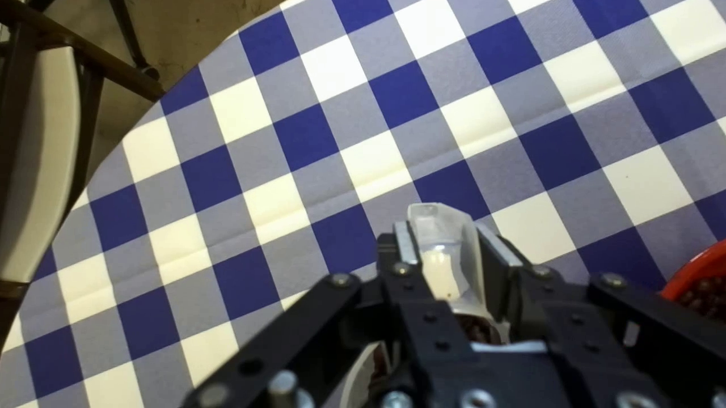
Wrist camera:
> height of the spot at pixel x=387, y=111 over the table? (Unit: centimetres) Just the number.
0.0
